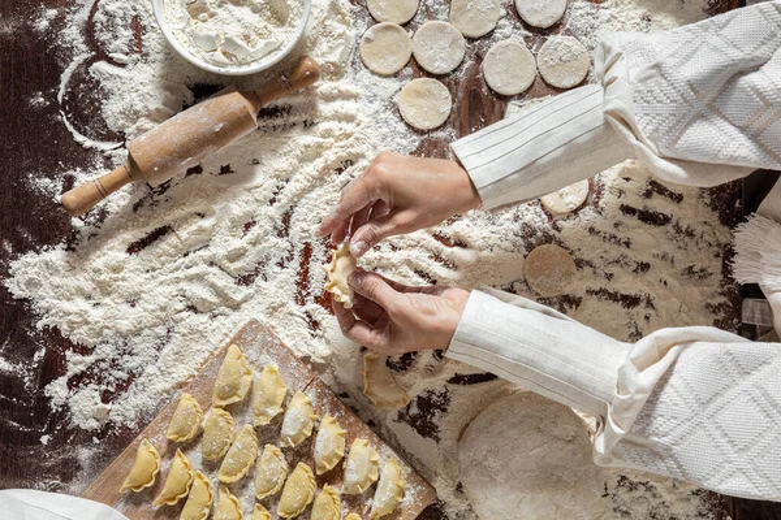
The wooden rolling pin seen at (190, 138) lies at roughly 119.6 cm from the camera.
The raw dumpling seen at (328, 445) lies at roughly 120.1 cm from the camera.
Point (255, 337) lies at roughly 123.0 cm from the camera.
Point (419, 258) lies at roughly 125.3 cm from the camera.
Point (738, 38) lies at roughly 109.0 cm from the camera.
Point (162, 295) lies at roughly 124.8 cm from the camera.
